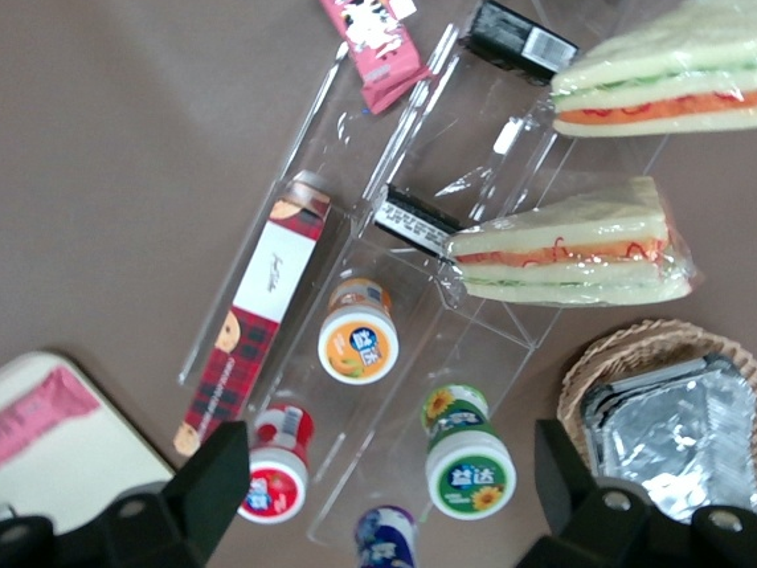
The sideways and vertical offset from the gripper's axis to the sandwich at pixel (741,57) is 17cm to the right and 14cm up.
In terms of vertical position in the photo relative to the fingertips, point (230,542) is further down.
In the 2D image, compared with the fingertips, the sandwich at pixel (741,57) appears higher.
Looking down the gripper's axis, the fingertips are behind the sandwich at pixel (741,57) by 12cm.
